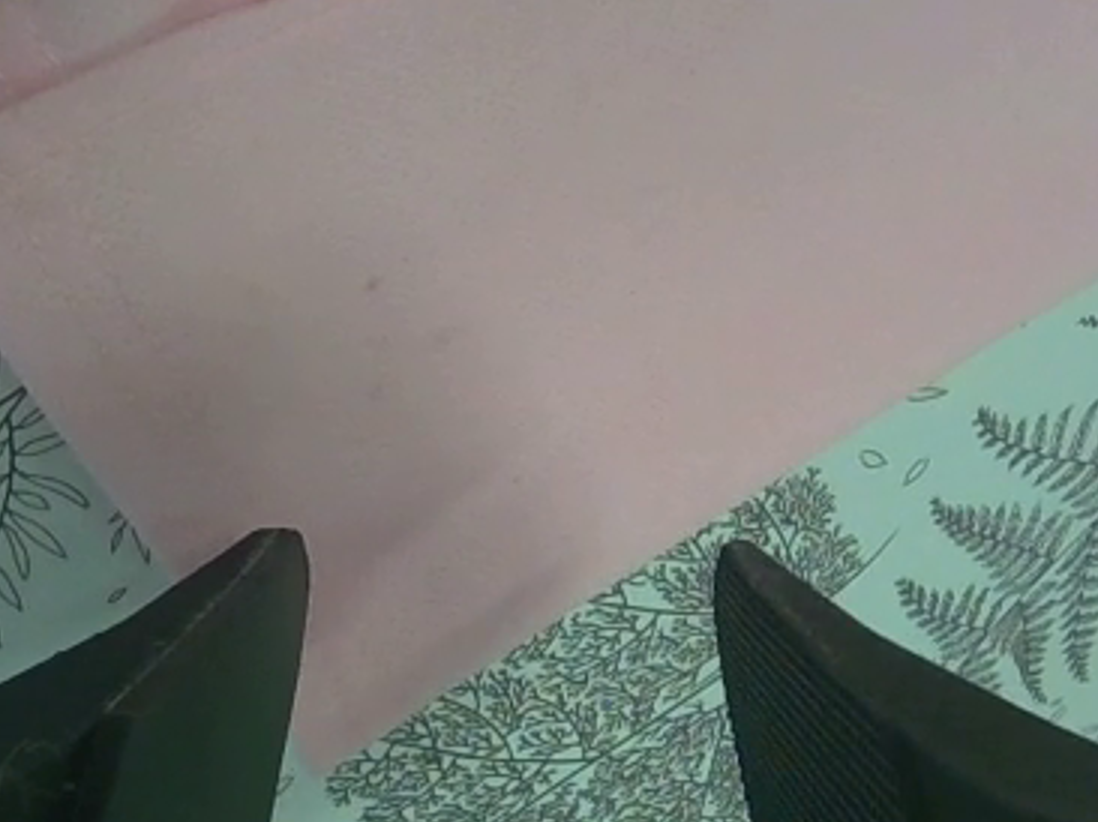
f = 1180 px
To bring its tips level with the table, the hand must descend 3.5 cm.
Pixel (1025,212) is 0.0 cm above the table.
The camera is 15.4 cm above the table.
